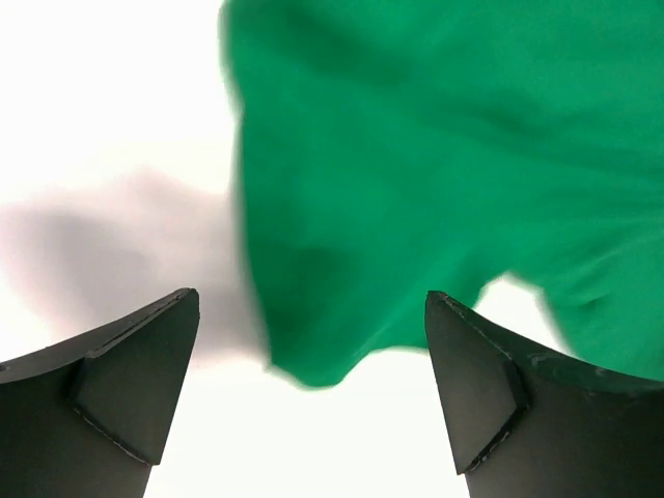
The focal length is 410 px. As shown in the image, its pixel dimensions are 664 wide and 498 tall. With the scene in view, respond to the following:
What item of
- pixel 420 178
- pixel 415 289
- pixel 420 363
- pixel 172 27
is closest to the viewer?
pixel 172 27

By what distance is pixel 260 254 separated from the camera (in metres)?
0.20

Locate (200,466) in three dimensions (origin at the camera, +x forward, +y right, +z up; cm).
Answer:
(25.1, -7.7, -13.2)

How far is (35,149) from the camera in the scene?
5.88 inches

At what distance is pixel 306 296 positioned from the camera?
0.700 feet

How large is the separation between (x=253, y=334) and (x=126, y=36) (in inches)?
5.74

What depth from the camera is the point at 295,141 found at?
0.577ft

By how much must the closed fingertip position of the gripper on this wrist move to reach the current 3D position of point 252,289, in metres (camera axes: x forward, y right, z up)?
(0.055, -0.030, -0.002)

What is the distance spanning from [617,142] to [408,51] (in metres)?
0.14

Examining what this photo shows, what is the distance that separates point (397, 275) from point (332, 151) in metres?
0.08

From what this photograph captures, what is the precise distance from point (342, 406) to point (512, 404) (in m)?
0.20

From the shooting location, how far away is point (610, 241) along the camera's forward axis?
265mm

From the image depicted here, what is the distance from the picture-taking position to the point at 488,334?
9.8 centimetres

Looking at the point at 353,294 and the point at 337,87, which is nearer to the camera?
the point at 337,87

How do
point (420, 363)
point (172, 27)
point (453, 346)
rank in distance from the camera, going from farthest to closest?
point (420, 363)
point (172, 27)
point (453, 346)

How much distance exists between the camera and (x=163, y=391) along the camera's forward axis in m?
0.12

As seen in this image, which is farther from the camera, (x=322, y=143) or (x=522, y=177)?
(x=522, y=177)

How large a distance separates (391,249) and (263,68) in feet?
0.35

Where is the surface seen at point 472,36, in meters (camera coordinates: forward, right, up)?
(0.177, 0.065, 0.095)

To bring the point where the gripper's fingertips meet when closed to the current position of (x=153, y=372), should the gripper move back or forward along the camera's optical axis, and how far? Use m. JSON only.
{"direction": "back", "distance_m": 0.037}

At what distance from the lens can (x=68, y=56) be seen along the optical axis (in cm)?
14.0

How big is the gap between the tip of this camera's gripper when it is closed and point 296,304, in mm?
66

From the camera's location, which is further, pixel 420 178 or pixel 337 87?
pixel 420 178

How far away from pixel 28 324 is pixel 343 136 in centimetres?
16.2

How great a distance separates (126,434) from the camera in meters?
0.10

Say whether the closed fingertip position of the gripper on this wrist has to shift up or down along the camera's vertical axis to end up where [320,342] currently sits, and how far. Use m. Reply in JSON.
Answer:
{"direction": "down", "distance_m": 0.034}

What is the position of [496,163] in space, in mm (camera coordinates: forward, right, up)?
(210, 89, 46)
